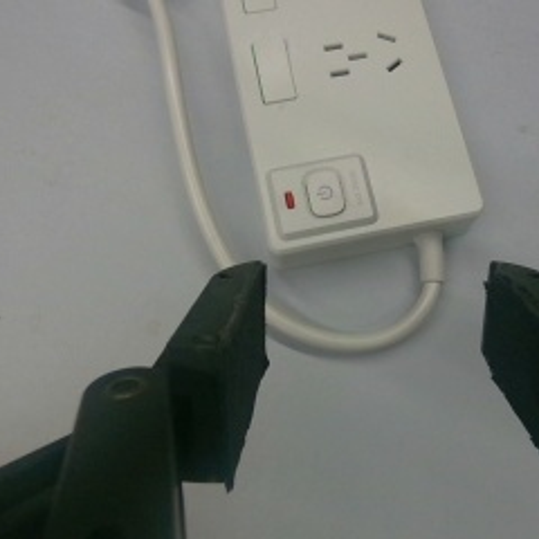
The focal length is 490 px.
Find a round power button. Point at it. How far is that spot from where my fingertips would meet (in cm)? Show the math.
Where the fingertips would meet: pixel (370, 297), depth ≈ 11.2 cm
Round power button: pixel (324, 194), depth ≈ 18.3 cm
Ahead = object depth - fingertip depth = 18.3 - 11.2 = 7.1 cm
Right of the fingertips ≈ -1.1 cm
Down from the fingertips ≈ -3.4 cm
Straight-line distance = sqrt(ahead^2 + right^2 + down^2) = sqrt(7.1^2 + (-1.1)^2 + (-3.4)^2) = 7.9 cm
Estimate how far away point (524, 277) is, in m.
0.093
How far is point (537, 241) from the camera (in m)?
0.210
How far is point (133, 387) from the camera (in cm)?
6.8
